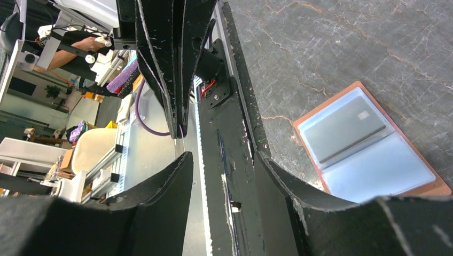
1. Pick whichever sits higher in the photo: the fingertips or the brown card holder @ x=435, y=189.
The fingertips.
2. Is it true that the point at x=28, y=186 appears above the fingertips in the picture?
No.
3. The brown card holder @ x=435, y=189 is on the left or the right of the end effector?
Right.
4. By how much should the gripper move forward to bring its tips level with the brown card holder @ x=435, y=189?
1.0 cm.
